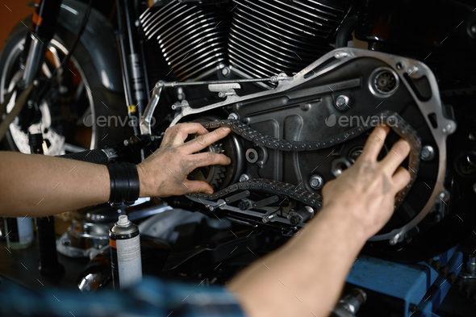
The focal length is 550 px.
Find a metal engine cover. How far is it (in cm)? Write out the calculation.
Position in the image: (334, 123)
Edge pixels: (181, 108), (445, 137)
Size in the image = √((445 − 181)² + (137 − 108)²) = 266 px
Physical size ≈ 47.4 cm
Depth = focal length × physical size ÷ size in the image = 550 × 47.4 ÷ 266 = 98.0 cm
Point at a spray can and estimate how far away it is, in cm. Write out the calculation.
Position in the image: (125, 253)
Edge pixels: (123, 214), (126, 287)
Size in the image = √((126 − 123)² + (287 − 214)²) = 73 px
Physical size ≈ 13.9 cm
Depth = focal length × physical size ÷ size in the image = 550 × 13.9 ÷ 73 = 104.7 cm
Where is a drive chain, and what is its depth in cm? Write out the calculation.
Position in the image: (312, 146)
Edge pixels: (188, 194), (420, 144)
Size in the image = √((420 − 188)² + (194 − 144)²) = 237 px
Physical size ≈ 44.4 cm
Depth = focal length × physical size ÷ size in the image = 550 × 44.4 ÷ 237 = 103.0 cm
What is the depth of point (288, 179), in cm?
107.4
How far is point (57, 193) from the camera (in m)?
0.95
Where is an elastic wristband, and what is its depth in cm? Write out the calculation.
Position in the image: (123, 184)
Edge pixels: (121, 204), (123, 163)
Size in the image = √((123 − 121)² + (204 − 163)²) = 41 px
Physical size ≈ 7.6 cm
Depth = focal length × physical size ÷ size in the image = 550 × 7.6 ÷ 41 = 102.0 cm
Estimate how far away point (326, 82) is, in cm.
99.4
